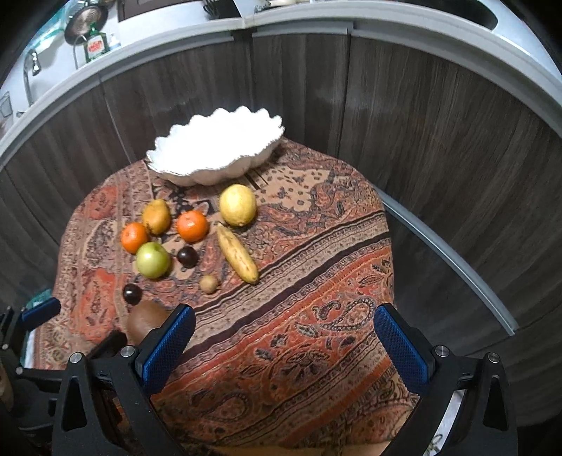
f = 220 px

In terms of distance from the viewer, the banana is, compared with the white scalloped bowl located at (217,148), closer.
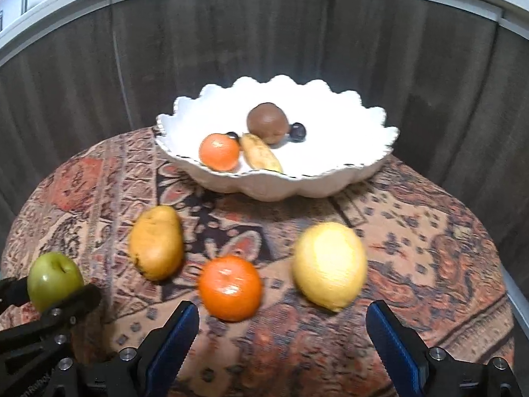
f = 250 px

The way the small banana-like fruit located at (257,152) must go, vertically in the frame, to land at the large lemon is down.
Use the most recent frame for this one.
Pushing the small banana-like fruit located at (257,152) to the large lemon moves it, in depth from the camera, closer
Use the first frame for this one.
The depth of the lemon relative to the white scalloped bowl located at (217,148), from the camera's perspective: closer.
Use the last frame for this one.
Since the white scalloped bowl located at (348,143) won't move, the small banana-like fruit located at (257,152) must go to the right in the image to meet it.
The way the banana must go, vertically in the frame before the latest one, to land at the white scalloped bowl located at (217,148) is up.
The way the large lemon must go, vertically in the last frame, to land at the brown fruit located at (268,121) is up.
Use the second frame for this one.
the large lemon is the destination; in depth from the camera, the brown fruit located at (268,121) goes closer
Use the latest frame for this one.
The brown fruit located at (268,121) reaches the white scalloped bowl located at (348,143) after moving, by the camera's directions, 106 millimetres right, 17 millimetres down and 25 millimetres forward.
